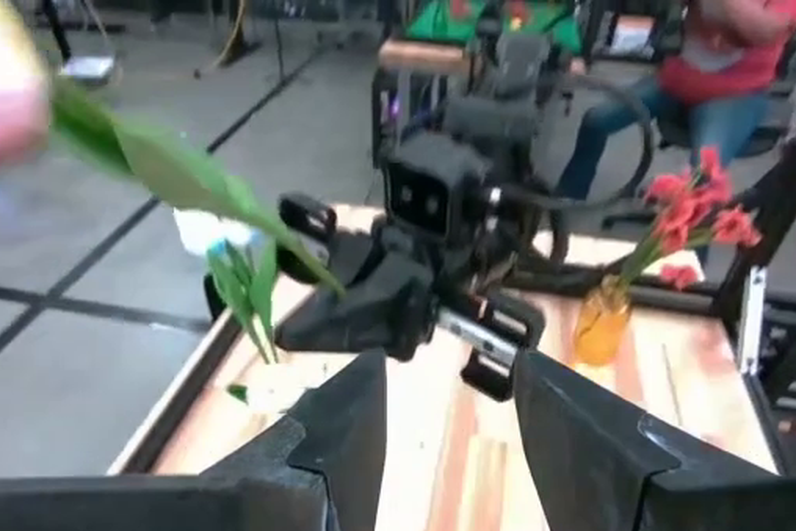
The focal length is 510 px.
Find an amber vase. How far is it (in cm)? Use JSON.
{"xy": [604, 320], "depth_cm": 68.0}
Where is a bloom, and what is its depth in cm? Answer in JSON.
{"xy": [679, 276], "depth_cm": 52.4}
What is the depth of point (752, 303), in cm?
72.7
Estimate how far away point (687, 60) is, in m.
1.84
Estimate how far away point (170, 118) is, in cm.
351.3
